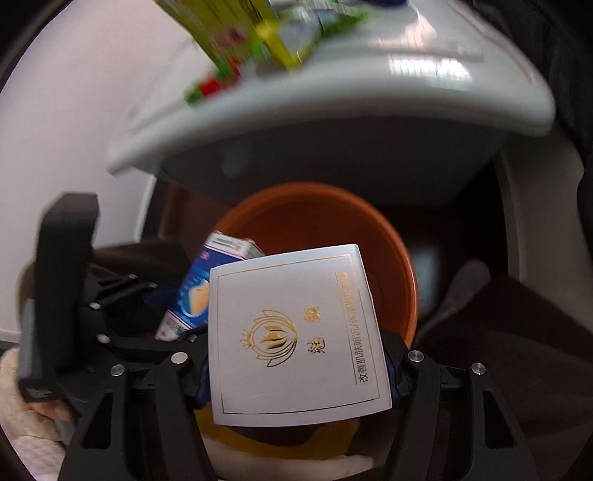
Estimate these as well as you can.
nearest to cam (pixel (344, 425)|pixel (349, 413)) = pixel (349, 413)
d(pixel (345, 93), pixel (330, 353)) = 159mm
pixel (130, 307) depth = 150mm
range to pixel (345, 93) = 127mm
